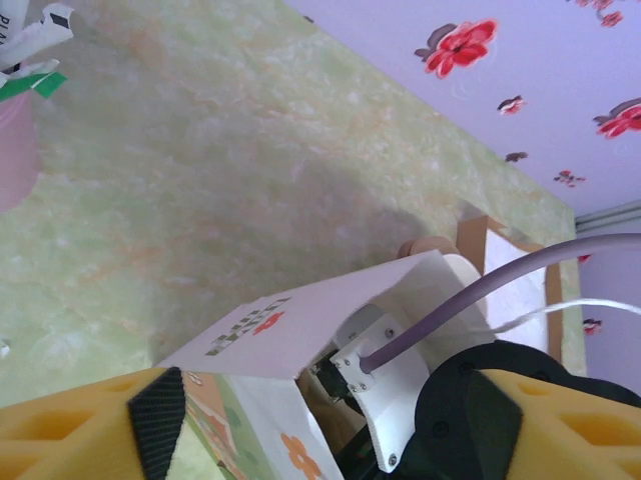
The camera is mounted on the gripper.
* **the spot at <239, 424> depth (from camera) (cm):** 22.7
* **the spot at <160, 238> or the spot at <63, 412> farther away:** spot at <160, 238>
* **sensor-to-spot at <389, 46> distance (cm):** 60.8
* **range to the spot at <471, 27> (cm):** 55.7
